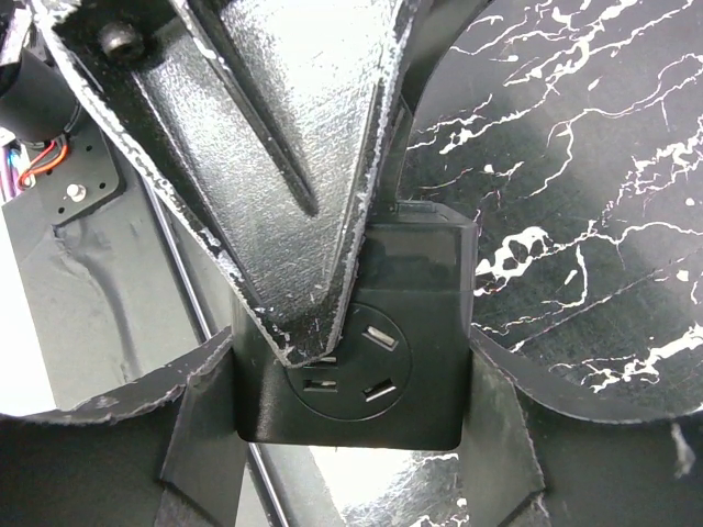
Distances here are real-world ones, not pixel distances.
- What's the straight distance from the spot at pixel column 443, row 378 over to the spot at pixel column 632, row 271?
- roughly 226 mm
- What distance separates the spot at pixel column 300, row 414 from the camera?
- roughly 106 mm
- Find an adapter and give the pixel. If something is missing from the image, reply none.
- column 363, row 351
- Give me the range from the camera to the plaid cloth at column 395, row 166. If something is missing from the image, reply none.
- none
